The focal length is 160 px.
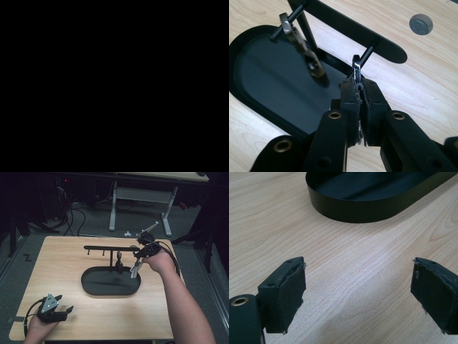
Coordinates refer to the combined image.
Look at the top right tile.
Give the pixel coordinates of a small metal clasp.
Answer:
(356, 68)

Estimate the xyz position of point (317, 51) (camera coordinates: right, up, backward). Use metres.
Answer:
(-0.046, 0.060, -0.275)

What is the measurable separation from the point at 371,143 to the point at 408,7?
0.35m

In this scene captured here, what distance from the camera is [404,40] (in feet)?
1.04

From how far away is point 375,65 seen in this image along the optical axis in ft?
1.01

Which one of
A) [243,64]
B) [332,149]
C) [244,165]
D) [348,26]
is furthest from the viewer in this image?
[243,64]

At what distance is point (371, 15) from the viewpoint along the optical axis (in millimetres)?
330

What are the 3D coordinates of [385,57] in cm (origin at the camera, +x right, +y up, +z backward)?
(3.1, 2.2, -11.6)

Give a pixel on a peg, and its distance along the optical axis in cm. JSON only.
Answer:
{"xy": [367, 54], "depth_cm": 10.3}

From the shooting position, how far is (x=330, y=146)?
0.06 meters

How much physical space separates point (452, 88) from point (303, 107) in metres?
0.29

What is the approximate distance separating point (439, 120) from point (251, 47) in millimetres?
396

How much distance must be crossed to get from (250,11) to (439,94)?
425 millimetres

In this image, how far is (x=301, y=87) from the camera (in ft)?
0.99

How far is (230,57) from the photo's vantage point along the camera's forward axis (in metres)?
0.30

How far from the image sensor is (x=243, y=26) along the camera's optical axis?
1.081ft

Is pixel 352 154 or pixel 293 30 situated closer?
pixel 293 30

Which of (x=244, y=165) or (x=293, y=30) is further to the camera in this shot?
(x=244, y=165)

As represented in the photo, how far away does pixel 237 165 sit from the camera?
27.9 cm
